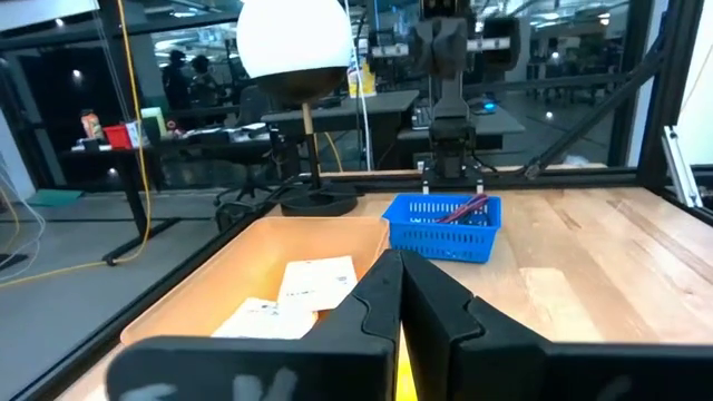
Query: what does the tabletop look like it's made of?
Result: It looks like light-coloured wood planks.
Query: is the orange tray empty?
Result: No, there are white papers or cards in it.
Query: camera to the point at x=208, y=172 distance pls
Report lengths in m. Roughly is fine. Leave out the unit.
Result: 3.7
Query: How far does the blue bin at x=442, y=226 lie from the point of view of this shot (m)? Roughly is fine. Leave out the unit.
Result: 0.5
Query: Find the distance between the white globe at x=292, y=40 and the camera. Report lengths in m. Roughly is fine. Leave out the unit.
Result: 0.6
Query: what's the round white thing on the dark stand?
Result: It looks like a lamp with a white globe shade.
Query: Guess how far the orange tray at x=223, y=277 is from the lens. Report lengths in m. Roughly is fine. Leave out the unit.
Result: 0.4
